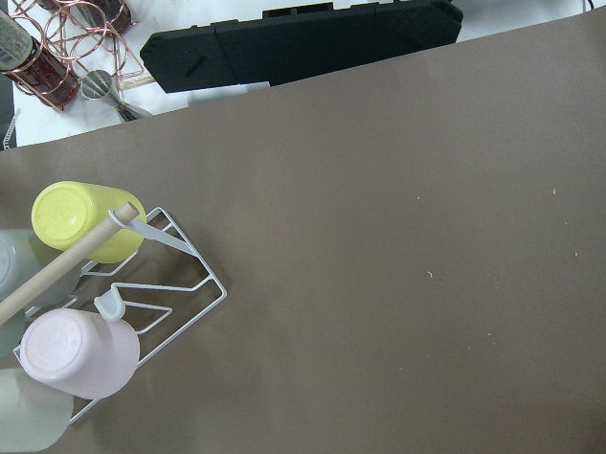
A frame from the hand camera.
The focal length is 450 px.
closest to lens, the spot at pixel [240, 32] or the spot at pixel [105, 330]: The spot at pixel [105, 330].
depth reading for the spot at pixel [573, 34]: 524 mm.
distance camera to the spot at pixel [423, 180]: 505 mm.
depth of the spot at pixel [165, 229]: 510 mm.
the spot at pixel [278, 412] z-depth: 468 mm.
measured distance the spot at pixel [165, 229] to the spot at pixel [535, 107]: 447 mm.
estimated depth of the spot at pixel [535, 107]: 511 mm.
